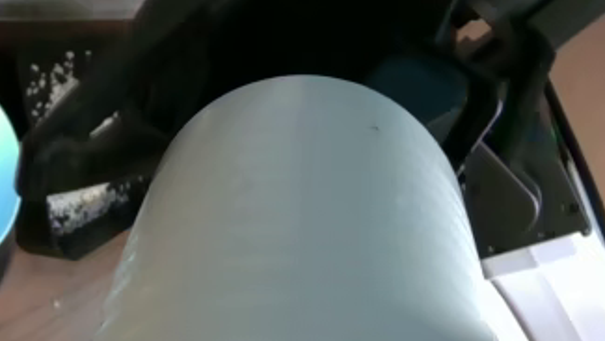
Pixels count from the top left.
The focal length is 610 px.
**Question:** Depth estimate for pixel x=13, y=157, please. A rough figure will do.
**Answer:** ~42 cm

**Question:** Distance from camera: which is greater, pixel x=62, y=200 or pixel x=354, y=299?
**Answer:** Pixel x=62, y=200

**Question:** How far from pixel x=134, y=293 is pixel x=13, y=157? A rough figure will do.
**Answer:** ~39 cm

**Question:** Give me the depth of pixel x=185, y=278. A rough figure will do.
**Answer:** ~8 cm

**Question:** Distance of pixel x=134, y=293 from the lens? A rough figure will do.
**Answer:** ~8 cm

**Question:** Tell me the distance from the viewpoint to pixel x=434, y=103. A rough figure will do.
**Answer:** ~15 cm

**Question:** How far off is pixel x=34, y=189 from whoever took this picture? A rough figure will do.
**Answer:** ~12 cm

